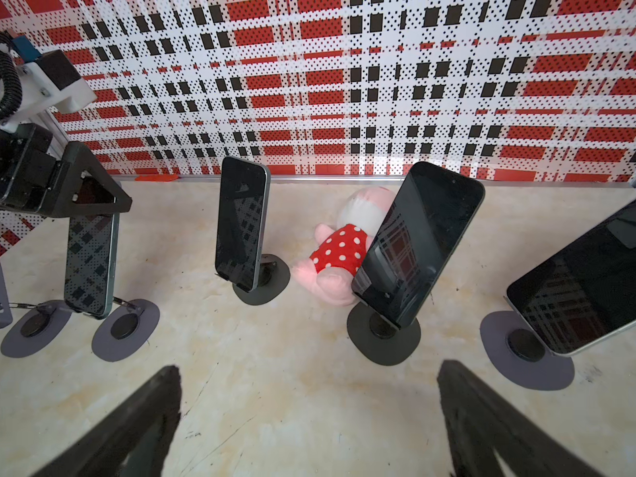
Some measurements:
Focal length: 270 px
Euclidean the phone seen at (x=91, y=264)–the spot at pixel (x=606, y=223): 52.1 cm
deeper object, the spot at pixel (x=253, y=98) vs the phone seen at (x=91, y=264): The spot at pixel (x=253, y=98)
sensor-to-spot at pixel (x=591, y=375) distance: 28.0 cm
the spot at pixel (x=258, y=236) to the spot at pixel (x=447, y=121) straight line: 41.0 cm
